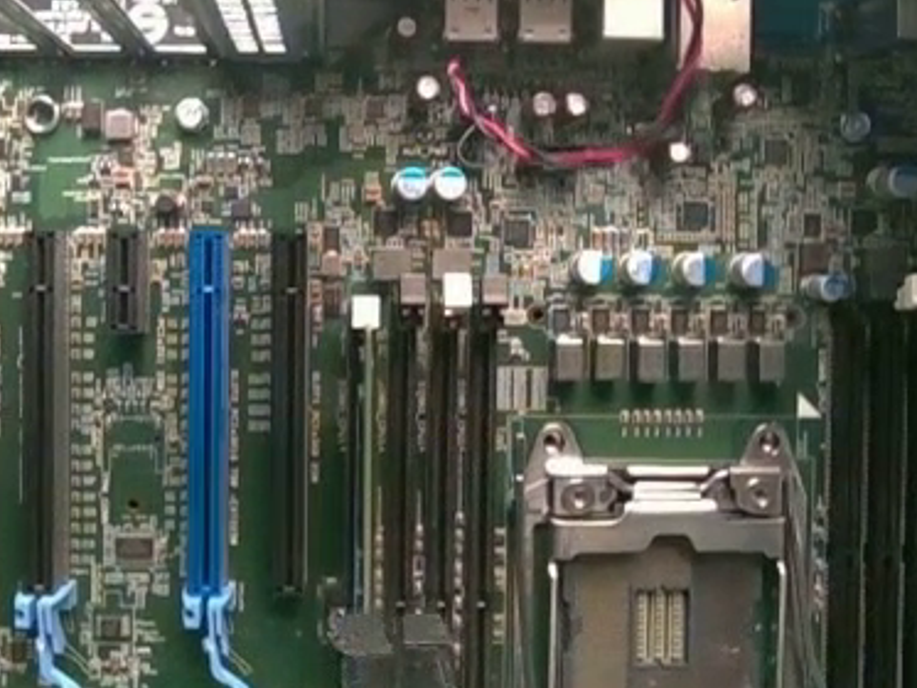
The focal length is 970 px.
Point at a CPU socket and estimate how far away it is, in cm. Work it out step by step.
Pixel: (660, 593)
Opposite edges: (531, 600), (789, 594)
Span in pixels = sqrt((789 - 531)^2 + (600 - 594)^2) = 258 px
True span: about 6.7 cm
Depth = focal length * true span / span in pixels = 970 * 6.7 / 258 = 25.2 cm
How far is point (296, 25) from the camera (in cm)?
20.8
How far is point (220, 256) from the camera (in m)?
0.239
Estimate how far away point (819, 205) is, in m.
0.251
